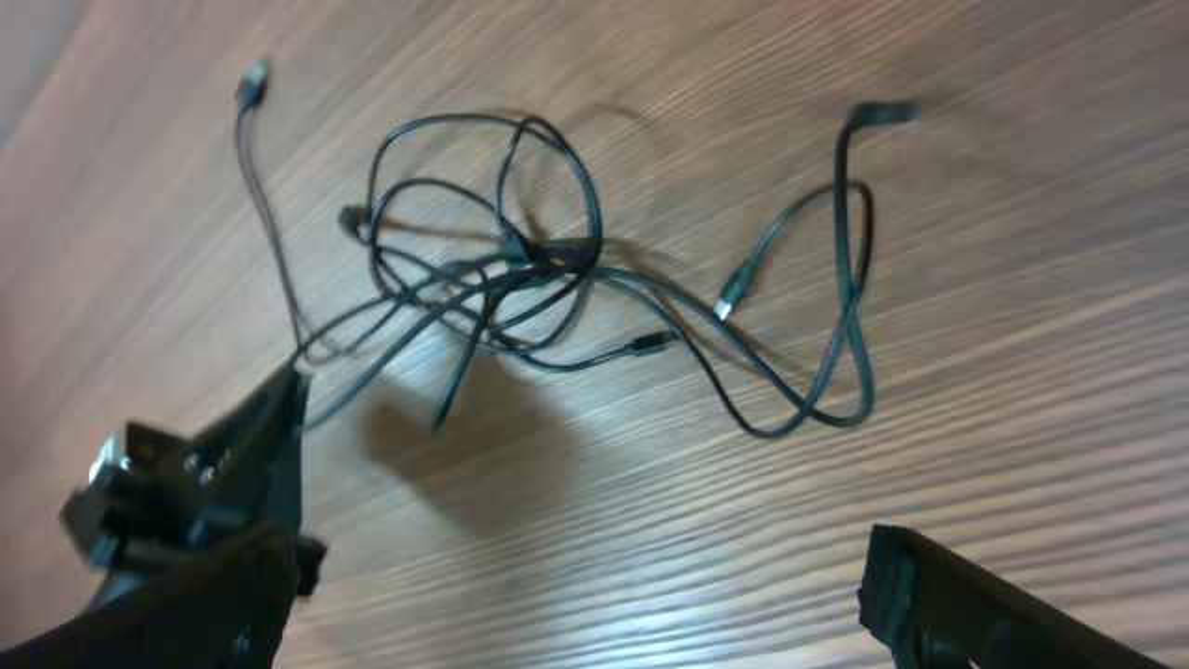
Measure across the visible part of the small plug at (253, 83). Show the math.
Physical size ≈ 3.7 cm
Opposite edges: (243, 109), (263, 59)
Apparent size = √((263 − 243)² + (109 − 59)²) = 54 px
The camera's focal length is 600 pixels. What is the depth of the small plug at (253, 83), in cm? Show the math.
Distance from the camera = focal length × physical size / apparent size = 600 × 3.7 / 54 = 41.1 cm
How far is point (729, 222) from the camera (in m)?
0.28
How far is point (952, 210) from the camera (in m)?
0.24
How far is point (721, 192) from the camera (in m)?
0.28
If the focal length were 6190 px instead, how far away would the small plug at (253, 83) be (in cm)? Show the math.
Distance from the camera = focal length × physical size / apparent size = 6190 × 3.7 / 54 = 424.1 cm
